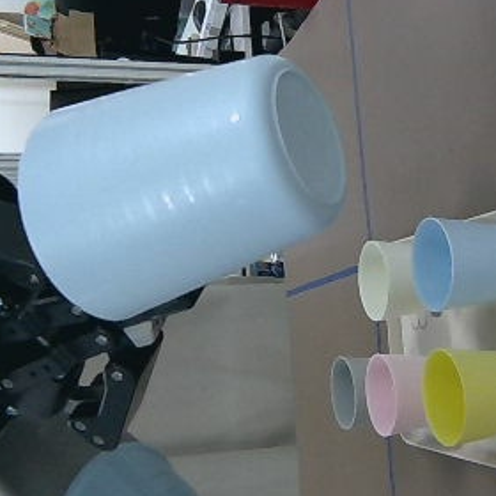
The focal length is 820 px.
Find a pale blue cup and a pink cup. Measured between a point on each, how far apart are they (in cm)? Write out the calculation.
Pale blue cup: pixel (472, 263), depth ≈ 63.4 cm
Pink cup: pixel (392, 383), depth ≈ 76.9 cm
Difference in the image plane ≈ 13.3 cm
Depth difference = 76.9 − 63.4 = 13.5 cm
Distance = √(difference in the image plane² + depth difference²) = √(13.3² + 13.5²) = 19.0 cm
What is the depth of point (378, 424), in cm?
77.3
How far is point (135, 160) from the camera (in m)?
0.250
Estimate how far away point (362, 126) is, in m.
1.037
